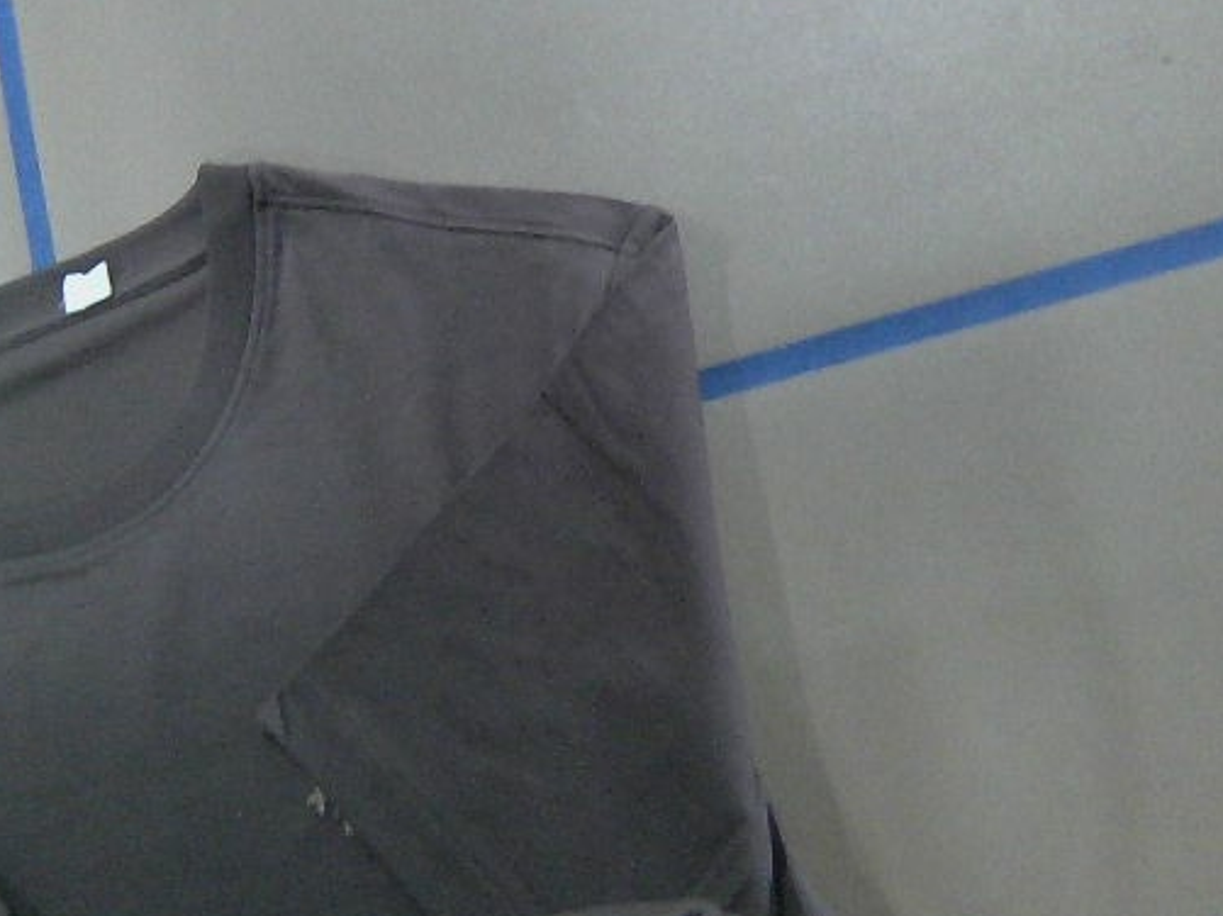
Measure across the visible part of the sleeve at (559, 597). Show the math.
Real size ~ 12.1 cm
Edges: (336, 632), (719, 572)
Apparent size = sqrt((719 - 336)**2 + (632 - 572)**2) = 388 px
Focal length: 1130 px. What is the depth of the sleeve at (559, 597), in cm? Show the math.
Distance = focal length * real size / apparent size = 1130 * 12.1 / 388 = 35.2 cm
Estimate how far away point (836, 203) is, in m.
0.330
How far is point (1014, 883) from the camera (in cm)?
29.8
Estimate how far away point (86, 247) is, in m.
0.394
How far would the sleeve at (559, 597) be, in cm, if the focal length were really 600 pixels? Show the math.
Distance = focal length * real size / apparent size = 600 * 12.1 / 388 = 18.7 cm
